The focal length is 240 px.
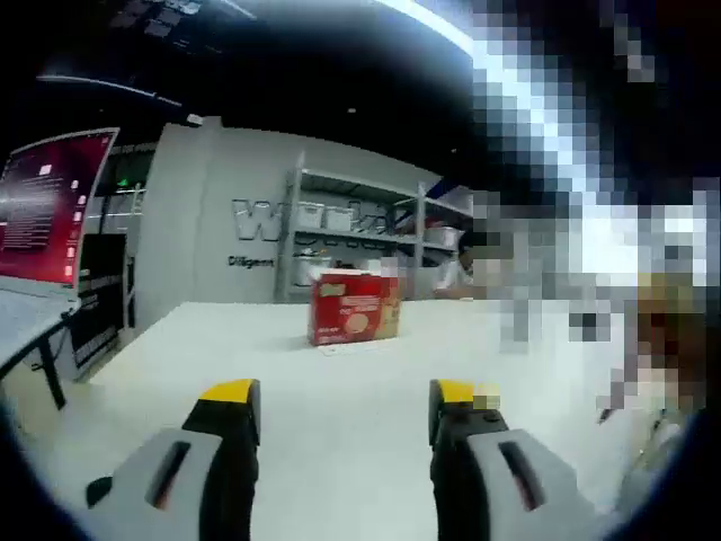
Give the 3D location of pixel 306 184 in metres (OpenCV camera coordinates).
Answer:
(-0.492, -0.979, 2.445)

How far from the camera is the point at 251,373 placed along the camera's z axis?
1.182ft

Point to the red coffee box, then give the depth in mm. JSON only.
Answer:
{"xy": [354, 306], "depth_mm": 573}

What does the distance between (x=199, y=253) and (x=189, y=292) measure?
0.47 meters

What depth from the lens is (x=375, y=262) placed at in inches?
104.10

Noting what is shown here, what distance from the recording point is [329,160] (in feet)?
9.27

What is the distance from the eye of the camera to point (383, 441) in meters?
0.22

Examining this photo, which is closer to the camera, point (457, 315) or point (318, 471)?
point (318, 471)

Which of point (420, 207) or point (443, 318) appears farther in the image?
point (420, 207)

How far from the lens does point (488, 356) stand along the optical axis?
47.2 centimetres

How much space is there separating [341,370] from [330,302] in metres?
0.17

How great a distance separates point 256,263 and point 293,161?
1.30 meters

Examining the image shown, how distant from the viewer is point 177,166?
71.39 inches

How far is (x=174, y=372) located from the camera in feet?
0.97

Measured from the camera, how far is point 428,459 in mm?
182

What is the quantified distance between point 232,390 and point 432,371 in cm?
41.3

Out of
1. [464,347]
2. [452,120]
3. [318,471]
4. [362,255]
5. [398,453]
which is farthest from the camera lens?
[362,255]

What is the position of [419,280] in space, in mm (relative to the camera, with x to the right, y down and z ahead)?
(668, 60, 2289)
